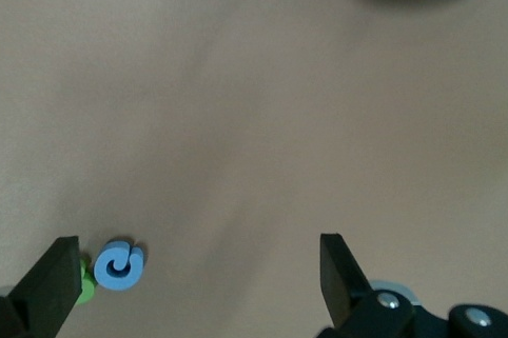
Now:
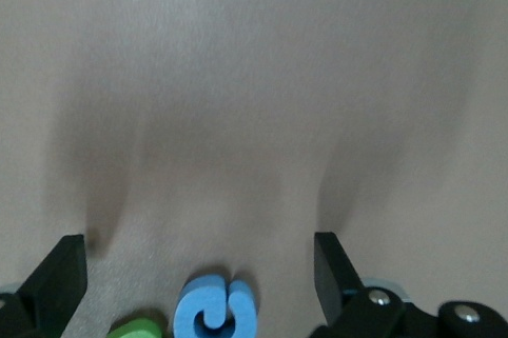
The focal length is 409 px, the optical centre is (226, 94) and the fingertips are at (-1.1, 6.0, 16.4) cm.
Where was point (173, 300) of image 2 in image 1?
[97, 250]
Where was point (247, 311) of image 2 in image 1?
[138, 264]
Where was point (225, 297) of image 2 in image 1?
[128, 255]
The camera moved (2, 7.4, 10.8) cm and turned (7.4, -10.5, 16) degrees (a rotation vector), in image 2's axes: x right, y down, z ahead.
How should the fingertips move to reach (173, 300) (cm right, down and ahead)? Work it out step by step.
In image 1: (97, 250)
Lens distortion: small
Corrected for the turn = (97, 250) rotated by (-7.4, 10.5, -16) degrees = (226, 328)
Disparity in x = 226 − 173 = 53 px
Pixels from centre = 226 − 226 = 0 px
Depth = (focal length × move right − pixels from centre × move ahead) ÷ disparity = (409 × 2 − 0 × 10.8) ÷ 53 = (818 − 0) ÷ 53 = 818 ÷ 53 = 15.4 cm
Right of the camera = (x − centre x) × depth ÷ focal length = (173 − 226) × 15.4 ÷ 409 = -2.0 cm
Down from the camera = (y − centre y) × depth ÷ focal length = (300 − 94) × 15.4 ÷ 409 = 7.8 cm
From the fingertips = (right, down, depth) − fingertips = (-2.0, 7.8, 15.4) − (-1.1, 6.0, 16.4) = (-0.9, 1.8, -1.0) cm
Would closing now pinch that exact spot? maybe
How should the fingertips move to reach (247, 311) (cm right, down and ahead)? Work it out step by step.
In image 1: (138, 264)
Lens distortion: small, but the point shifts too little to triangulate reliably
Depth by eye ≈ 15.3 cm
Right of the camera = (x − centre x) × depth ÷ focal length = (247 − 226) × 15.3 ÷ 409 = 0.8 cm
Down from the camera = (y − centre y) × depth ÷ focal length = (311 − 94) × 15.3 ÷ 409 = 8.1 cm
From the fingertips = (right, down, depth) − fingertips = (0.8, 8.1, 15.3) − (-1.1, 6.0, 16.4) = (1.9, 2.1, -1.1) cm
Would closing now pinch that exact spot? no
